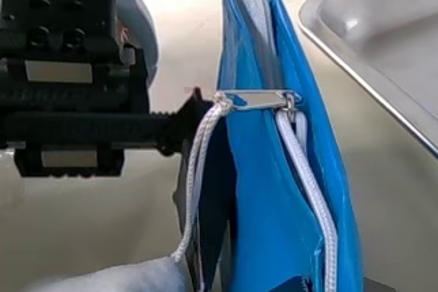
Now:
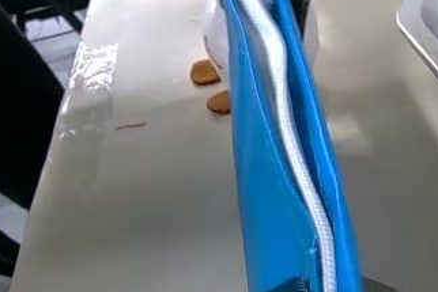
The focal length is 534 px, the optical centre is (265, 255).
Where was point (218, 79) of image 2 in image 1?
hidden
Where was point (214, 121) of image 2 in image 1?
hidden
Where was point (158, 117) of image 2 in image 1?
hidden
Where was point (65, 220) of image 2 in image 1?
out of view
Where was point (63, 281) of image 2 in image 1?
out of view
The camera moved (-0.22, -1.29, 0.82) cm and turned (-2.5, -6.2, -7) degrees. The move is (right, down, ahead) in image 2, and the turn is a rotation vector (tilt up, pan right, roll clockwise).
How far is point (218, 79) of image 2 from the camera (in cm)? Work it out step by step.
Same point in image 1: hidden, so can't triangulate
Depth: about 29.1 cm
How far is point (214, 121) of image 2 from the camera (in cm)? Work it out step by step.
Same point in image 1: hidden, so can't triangulate
Depth: about 26.6 cm
